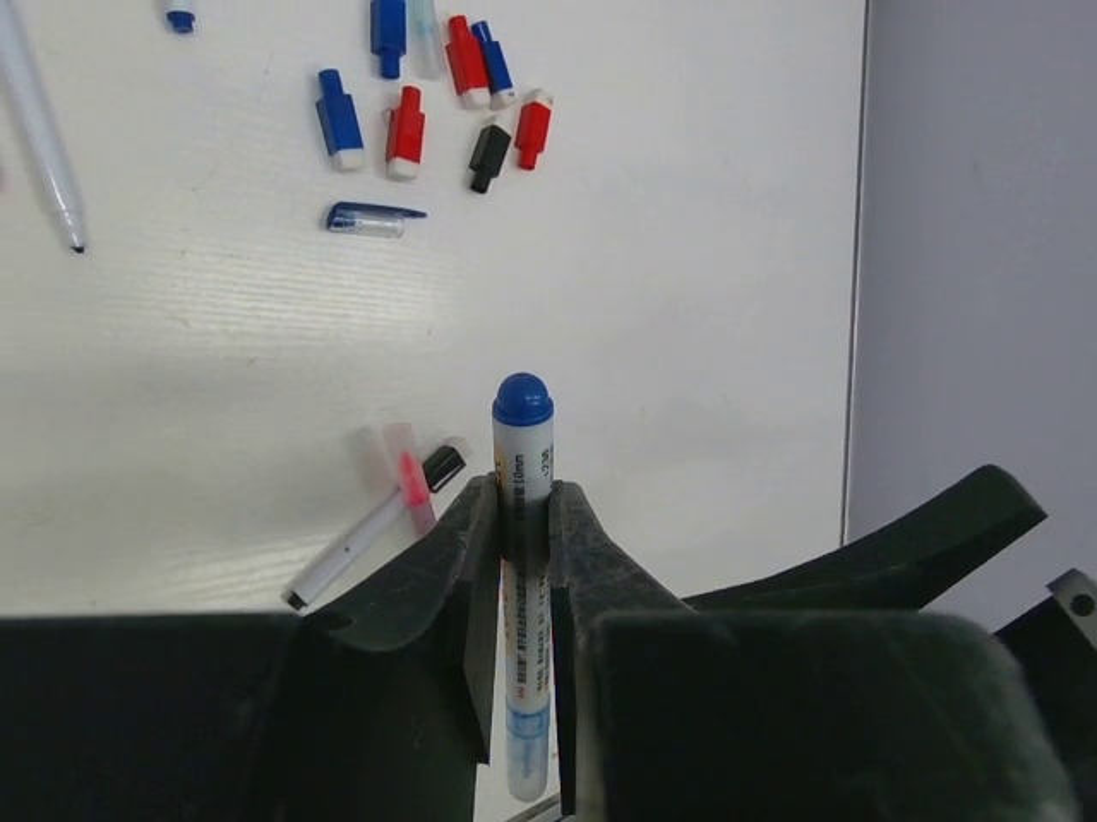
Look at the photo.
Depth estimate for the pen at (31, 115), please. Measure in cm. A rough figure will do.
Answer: 23 centimetres, roughly.
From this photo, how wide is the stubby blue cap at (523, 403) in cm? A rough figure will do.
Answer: It's about 1 centimetre across.
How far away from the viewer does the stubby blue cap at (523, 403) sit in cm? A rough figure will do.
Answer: That's 12 centimetres.
